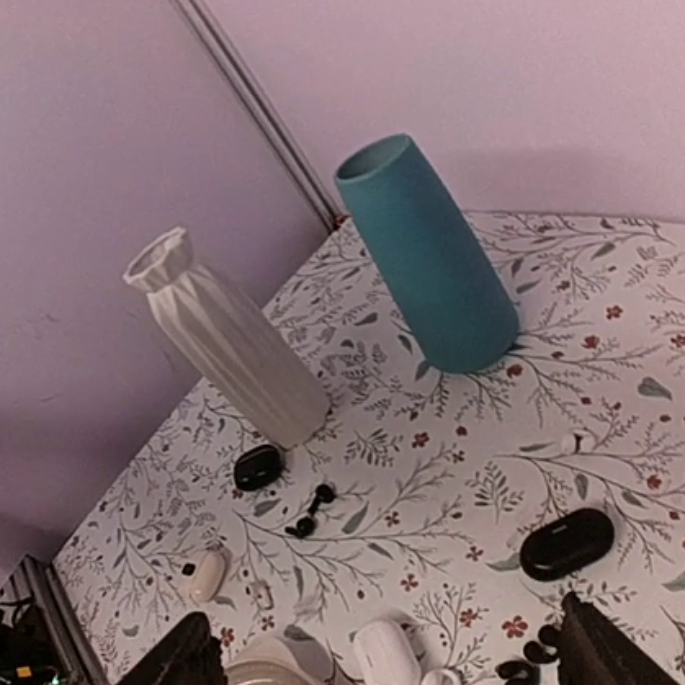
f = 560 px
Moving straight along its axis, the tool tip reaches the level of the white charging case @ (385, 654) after 15.9 cm.
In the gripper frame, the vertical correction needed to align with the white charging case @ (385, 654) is 24.2 cm down.
